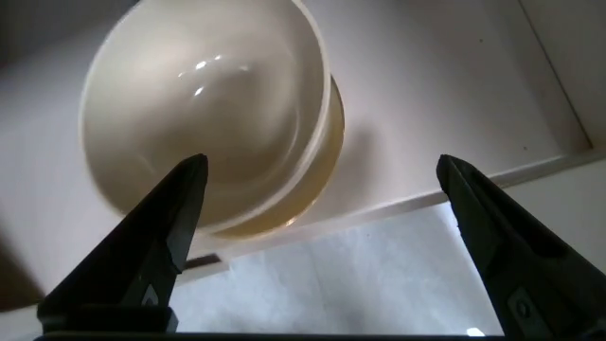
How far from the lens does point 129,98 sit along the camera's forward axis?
19.5cm

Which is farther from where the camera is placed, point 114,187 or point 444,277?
point 444,277

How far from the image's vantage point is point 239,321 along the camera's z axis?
2.031 ft

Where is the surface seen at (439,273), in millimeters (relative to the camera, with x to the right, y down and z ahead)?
(242, 183, 544)

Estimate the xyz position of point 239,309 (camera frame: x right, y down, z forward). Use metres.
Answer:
(-0.128, 0.282, 0.623)

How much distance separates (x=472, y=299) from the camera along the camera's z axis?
525 millimetres

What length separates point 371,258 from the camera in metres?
0.577

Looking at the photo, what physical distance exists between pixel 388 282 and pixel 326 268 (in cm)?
11.7

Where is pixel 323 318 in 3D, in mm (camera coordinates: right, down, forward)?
(39, 281, 581)

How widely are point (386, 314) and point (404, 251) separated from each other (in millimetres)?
118

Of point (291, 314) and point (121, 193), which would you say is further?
point (291, 314)

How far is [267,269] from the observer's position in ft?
2.048

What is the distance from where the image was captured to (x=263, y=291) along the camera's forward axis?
0.617m

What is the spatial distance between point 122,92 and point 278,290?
510 millimetres

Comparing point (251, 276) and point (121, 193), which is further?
point (251, 276)

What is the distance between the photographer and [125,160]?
19.4cm

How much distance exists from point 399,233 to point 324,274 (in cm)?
16.1

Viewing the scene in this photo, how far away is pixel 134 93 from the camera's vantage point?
197 millimetres

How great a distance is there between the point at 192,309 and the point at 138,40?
60.5 centimetres

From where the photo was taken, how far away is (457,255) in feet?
1.782
